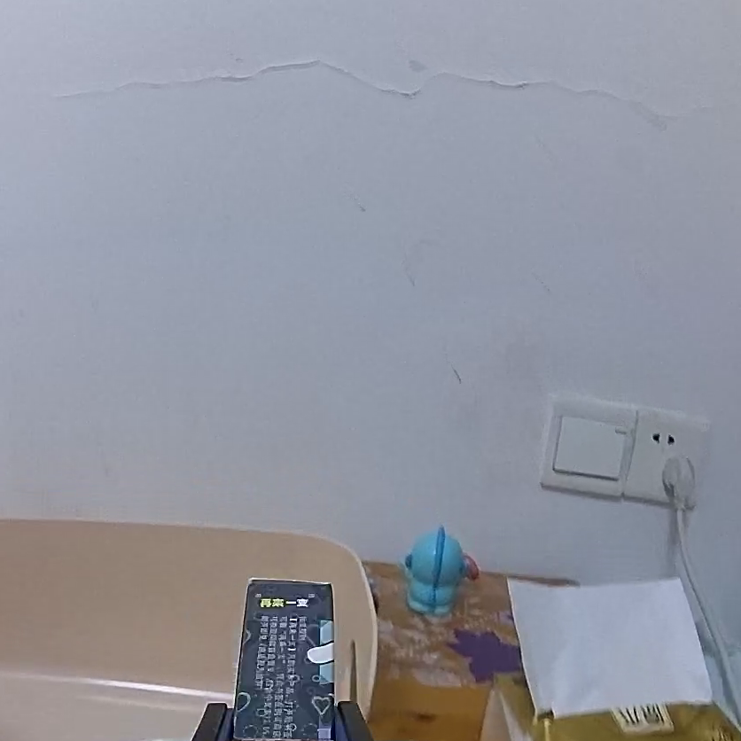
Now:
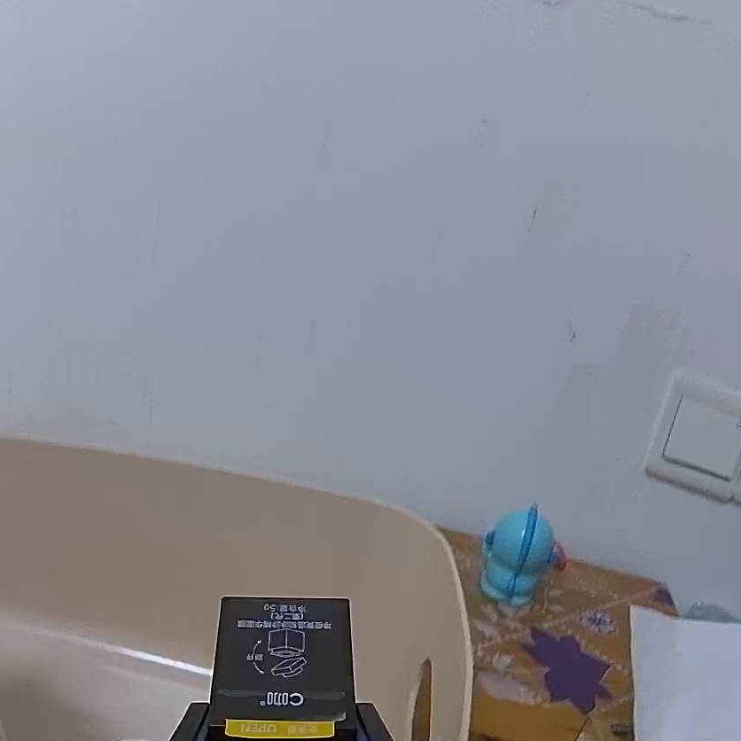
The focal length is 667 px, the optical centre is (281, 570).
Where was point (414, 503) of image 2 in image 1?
[343, 543]
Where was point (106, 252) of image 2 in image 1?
[56, 358]
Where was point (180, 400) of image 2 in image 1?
[133, 480]
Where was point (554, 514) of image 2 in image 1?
[460, 531]
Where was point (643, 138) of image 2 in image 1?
[499, 200]
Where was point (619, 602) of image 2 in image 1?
hidden
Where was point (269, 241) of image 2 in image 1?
[193, 335]
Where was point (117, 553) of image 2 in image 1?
[103, 603]
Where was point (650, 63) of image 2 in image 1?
[498, 132]
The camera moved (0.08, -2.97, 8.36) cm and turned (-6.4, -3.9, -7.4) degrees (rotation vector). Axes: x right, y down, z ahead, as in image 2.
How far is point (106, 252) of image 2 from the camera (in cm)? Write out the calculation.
In image 1: (56, 358)
Lens distortion: too large to triangulate
Depth by eye ≈ 49.1 cm
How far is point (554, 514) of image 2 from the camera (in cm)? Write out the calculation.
In image 1: (460, 531)
Lens distortion: too large to triangulate
Depth by eye ≈ 51.5 cm
